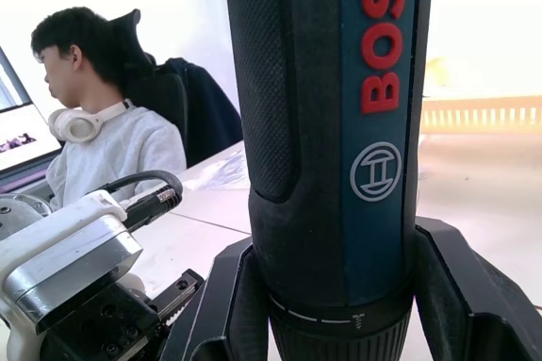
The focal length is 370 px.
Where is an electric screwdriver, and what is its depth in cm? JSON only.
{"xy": [330, 66], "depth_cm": 5.7}
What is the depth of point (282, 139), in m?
0.063
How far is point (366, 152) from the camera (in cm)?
6.2
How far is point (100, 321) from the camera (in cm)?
15.2
